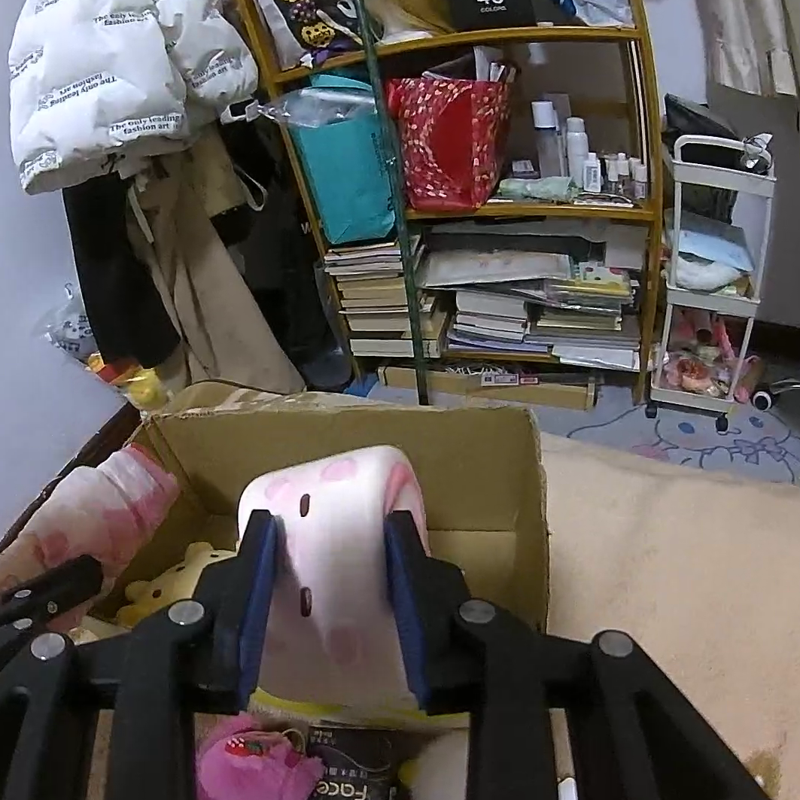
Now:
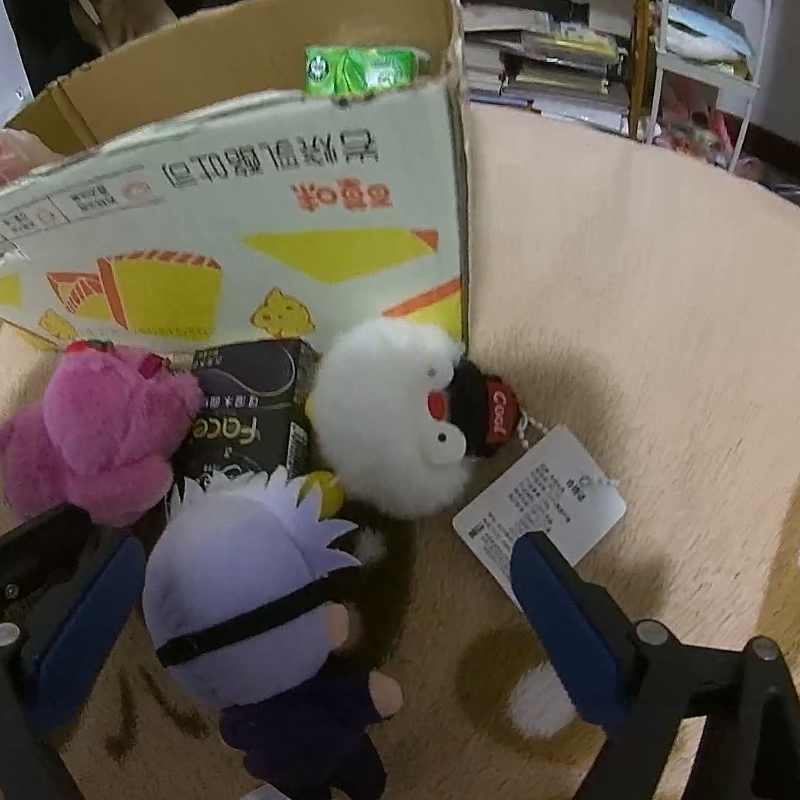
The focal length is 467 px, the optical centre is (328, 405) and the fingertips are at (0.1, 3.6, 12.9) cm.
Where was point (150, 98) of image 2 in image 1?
[246, 457]
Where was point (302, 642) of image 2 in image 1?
out of view
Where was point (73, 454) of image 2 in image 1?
out of view
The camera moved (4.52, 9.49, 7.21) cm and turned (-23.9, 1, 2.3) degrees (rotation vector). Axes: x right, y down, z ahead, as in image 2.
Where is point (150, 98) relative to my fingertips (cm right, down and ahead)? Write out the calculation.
Same point in image 1: (246, 457)
Lens distortion: too large to triangulate
Depth ~ 21.8 cm
Right of the camera ~ -10.5 cm
Down from the camera ~ -18.2 cm
Offset = (right, down, depth) - fingertips = (-10.5, -18.2, 21.8) - (0.1, 3.6, 12.9) = (-10.6, -21.8, 8.9) cm
Between the fingers? no
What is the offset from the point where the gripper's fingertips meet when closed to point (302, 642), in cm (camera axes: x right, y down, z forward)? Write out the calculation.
Same point in image 1: out of view, so can't triangulate
Depth ~ 10.9 cm
Right of the camera ~ -0.7 cm
Down from the camera ~ 6.1 cm
Offset = (right, down, depth) - fingertips = (-0.7, 6.1, 10.9) - (0.1, 3.6, 12.9) = (-0.8, 2.5, -2.0) cm
Between the fingers? no
